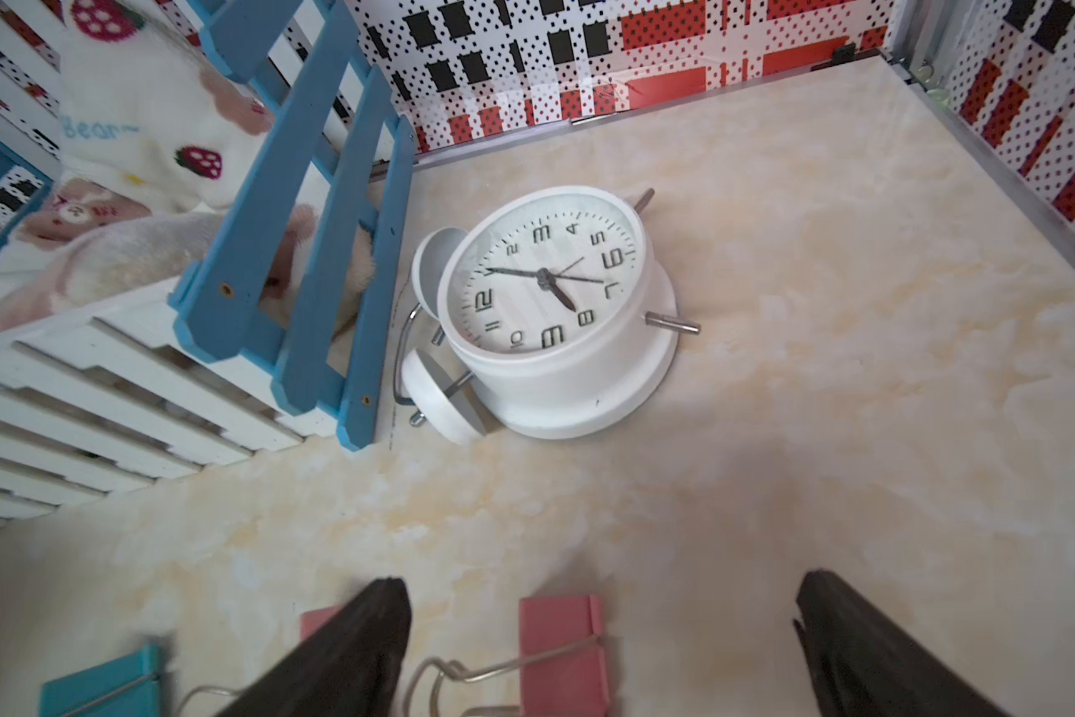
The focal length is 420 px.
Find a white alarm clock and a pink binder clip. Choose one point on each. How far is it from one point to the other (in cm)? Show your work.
White alarm clock: at (550, 298), depth ≈ 19.0 cm
Pink binder clip: at (563, 712), depth ≈ 14.2 cm
Offset across the image ≈ 13.9 cm
Depth offset = 19.0 - 14.2 = 4.8 cm
Total distance = √(offset across the image² + depth offset²) = √(13.9² + 4.8²) = 14.7 cm
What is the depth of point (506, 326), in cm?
18.8
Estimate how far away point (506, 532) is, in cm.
18.6
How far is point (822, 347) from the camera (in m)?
0.200
